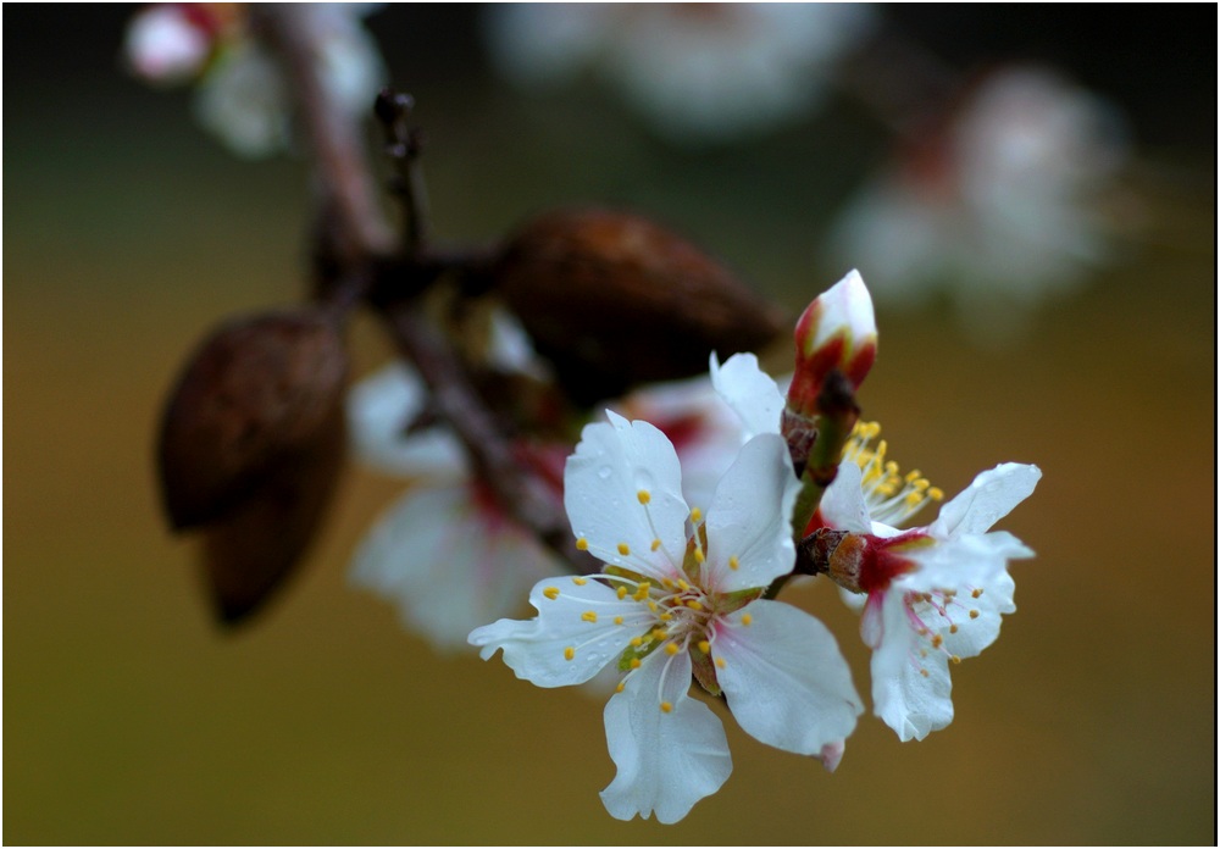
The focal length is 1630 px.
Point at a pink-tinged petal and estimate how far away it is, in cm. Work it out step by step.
Location: (448, 562)
Edges: (358, 550), (558, 570)
Apparent size = sqrt((558 - 358)**2 + (570 - 550)**2) = 201 px
Real size ~ 2.5 cm
Depth = focal length * real size / apparent size = 1630 * 2.5 / 201 = 20.3 cm
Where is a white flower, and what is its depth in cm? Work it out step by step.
Location: (682, 617)
Edges: (613, 412), (722, 782)
Apparent size = sqrt((722 - 613)**2 + (782 - 412)**2) = 386 px
Real size ~ 3.5 cm
Depth = focal length * real size / apparent size = 1630 * 3.5 / 386 = 14.8 cm
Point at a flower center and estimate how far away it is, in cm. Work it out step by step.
Location: (887, 478)
Edges: (852, 431), (914, 514)
Apparent size = sqrt((914 - 852)**2 + (514 - 431)**2) = 104 px
Real size ~ 1.0 cm
Depth = focal length * real size / apparent size = 1630 * 1.0 / 104 = 15.7 cm
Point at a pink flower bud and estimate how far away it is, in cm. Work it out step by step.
Location: (833, 342)
Edges: (800, 414), (863, 278)
Apparent size = sqrt((863 - 800)**2 + (414 - 278)**2) = 150 px
Real size ~ 1.3 cm
Depth = focal length * real size / apparent size = 1630 * 1.3 / 150 = 14.1 cm
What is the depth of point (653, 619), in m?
0.152
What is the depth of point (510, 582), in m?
0.201
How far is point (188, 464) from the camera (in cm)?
17.2
